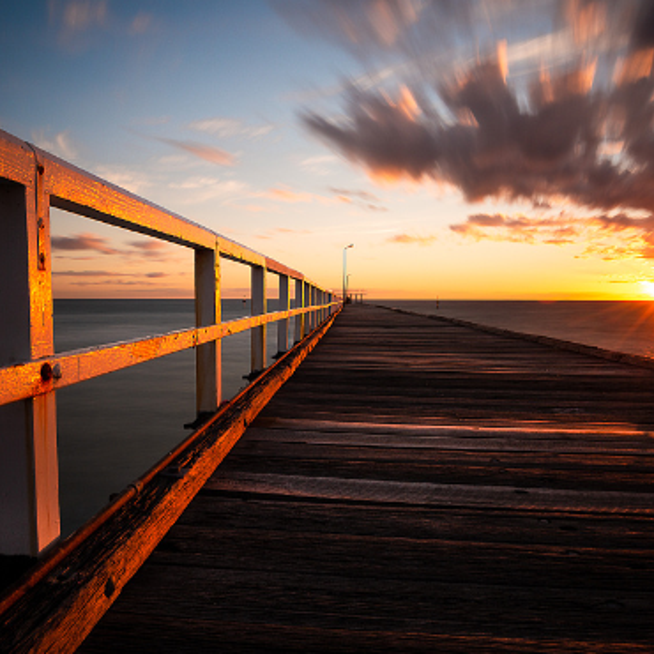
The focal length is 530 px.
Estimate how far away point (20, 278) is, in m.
1.240
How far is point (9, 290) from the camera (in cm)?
124.5
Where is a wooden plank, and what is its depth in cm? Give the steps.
Location: (16, 345)
Edge pixels: (13, 186), (27, 554)
Apparent size = √((27 − 13)² + (554 − 186)²) = 368 px
True size ≈ 88.0 cm
Depth = focal length × true size ÷ apparent size = 530 × 88.0 ÷ 368 = 126.7 cm
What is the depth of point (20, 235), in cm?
123.7
